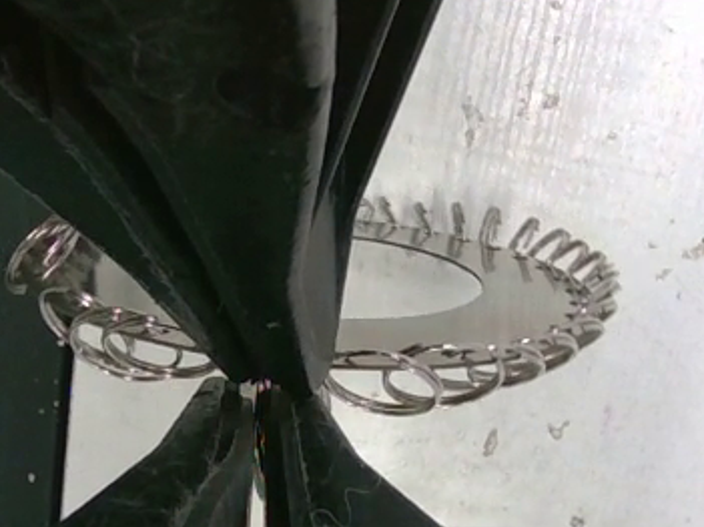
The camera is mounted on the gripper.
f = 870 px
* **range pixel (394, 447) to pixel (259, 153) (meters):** 0.259
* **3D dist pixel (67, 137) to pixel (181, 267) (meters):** 0.028
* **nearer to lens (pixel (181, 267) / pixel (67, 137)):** pixel (67, 137)
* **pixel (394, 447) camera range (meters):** 0.322
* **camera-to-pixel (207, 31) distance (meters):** 0.060
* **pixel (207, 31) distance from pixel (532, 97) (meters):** 0.246
